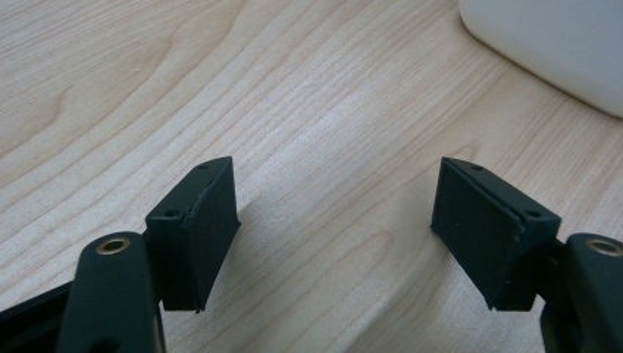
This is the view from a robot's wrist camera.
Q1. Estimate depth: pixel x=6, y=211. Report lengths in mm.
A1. I'd estimate 106 mm.

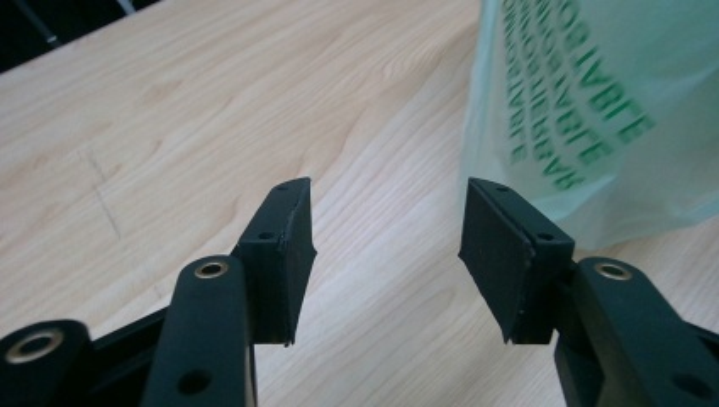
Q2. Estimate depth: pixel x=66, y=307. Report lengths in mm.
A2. I'd estimate 201 mm.

